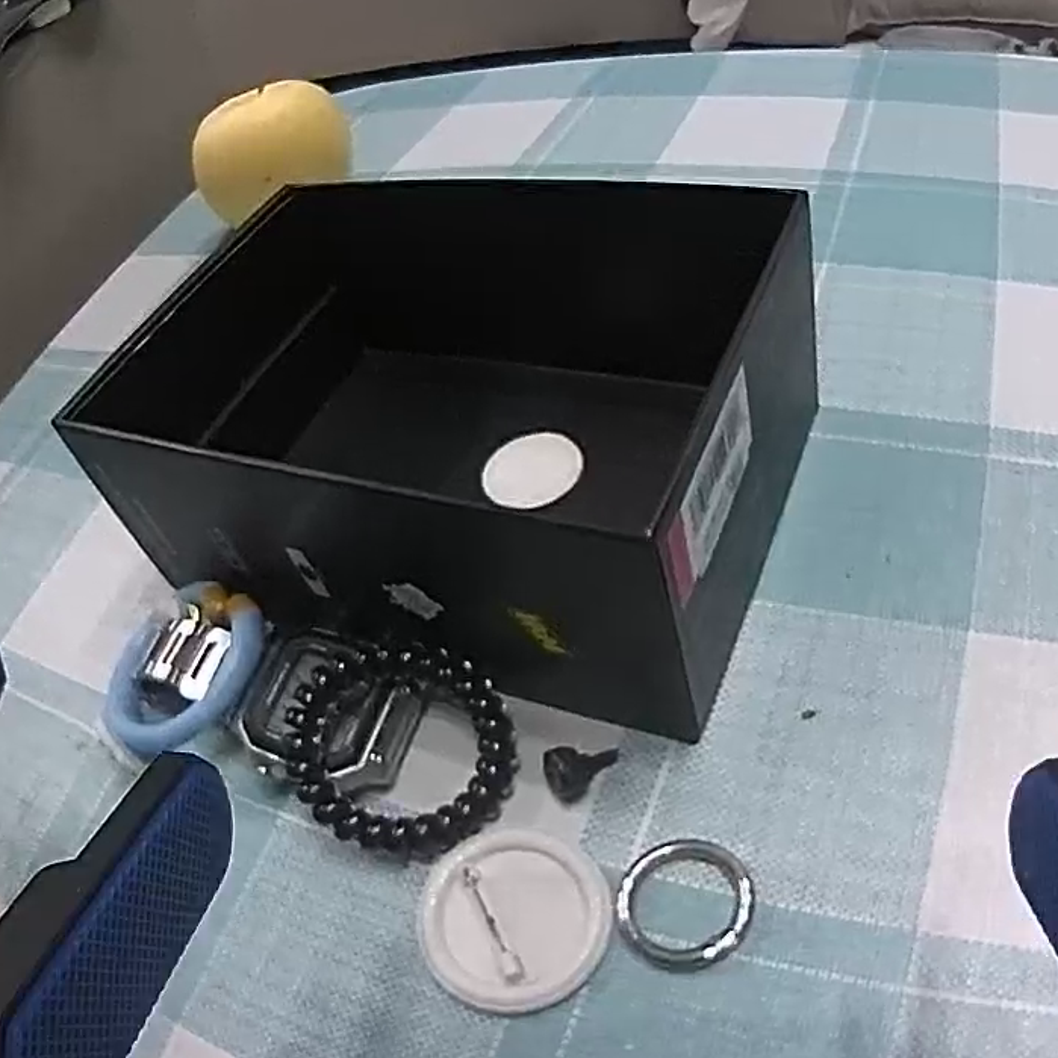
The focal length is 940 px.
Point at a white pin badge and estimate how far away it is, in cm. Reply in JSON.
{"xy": [516, 913], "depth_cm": 18.3}
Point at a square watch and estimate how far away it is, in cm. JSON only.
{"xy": [347, 734], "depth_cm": 20.6}
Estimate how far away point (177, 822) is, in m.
0.09
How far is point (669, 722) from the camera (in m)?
0.20
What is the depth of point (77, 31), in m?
0.42
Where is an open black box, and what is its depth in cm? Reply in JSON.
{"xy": [448, 413], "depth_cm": 29.8}
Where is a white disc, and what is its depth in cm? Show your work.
Location: (535, 469)
Opposite edges: (482, 488), (582, 454)
Apparent span = √((582 - 482)² + (488 - 454)²) = 106 px
Real span ≈ 3.1 cm
Distance from the camera = focal length × real span / apparent span = 940 × 3.1 / 106 = 27.5 cm
